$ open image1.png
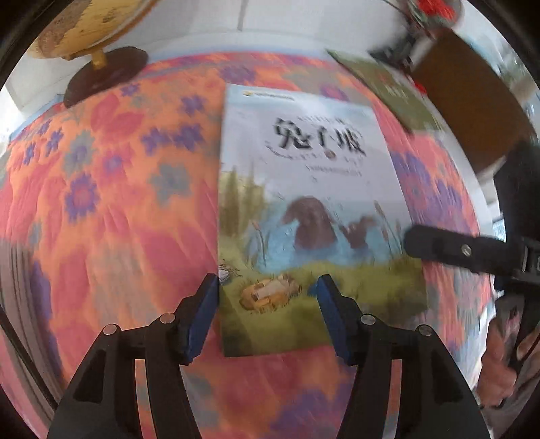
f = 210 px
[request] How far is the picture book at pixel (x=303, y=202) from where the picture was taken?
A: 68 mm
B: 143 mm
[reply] B: 143 mm
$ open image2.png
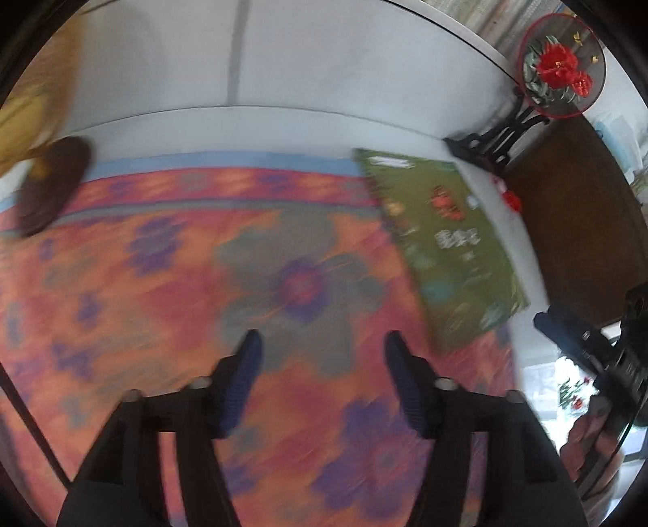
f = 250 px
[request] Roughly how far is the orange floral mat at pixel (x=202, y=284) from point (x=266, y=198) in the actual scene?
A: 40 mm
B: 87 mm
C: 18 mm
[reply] B: 87 mm
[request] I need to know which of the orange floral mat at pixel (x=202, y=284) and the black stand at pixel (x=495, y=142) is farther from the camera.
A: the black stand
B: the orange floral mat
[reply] A: the black stand
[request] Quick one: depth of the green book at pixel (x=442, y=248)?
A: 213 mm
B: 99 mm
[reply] A: 213 mm
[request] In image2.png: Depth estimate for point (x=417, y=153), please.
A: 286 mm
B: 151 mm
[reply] A: 286 mm
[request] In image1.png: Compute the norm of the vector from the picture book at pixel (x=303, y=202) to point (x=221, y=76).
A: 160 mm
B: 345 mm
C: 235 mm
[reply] A: 160 mm
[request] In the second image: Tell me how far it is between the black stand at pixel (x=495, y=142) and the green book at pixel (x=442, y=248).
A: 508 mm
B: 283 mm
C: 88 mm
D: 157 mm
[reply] B: 283 mm
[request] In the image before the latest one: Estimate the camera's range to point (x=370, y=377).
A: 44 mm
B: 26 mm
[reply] A: 44 mm
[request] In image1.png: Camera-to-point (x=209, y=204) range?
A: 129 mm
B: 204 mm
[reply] A: 129 mm
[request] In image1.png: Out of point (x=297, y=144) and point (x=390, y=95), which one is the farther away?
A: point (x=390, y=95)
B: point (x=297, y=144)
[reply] A: point (x=390, y=95)
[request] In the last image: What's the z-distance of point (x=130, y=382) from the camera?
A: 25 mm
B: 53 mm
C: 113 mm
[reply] C: 113 mm
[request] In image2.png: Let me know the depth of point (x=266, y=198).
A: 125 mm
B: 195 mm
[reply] B: 195 mm
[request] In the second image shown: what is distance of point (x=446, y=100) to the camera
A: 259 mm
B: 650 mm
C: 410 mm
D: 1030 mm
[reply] A: 259 mm
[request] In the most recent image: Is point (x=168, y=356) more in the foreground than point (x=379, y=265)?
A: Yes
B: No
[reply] A: Yes
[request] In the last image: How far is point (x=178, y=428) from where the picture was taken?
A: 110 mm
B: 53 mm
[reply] B: 53 mm
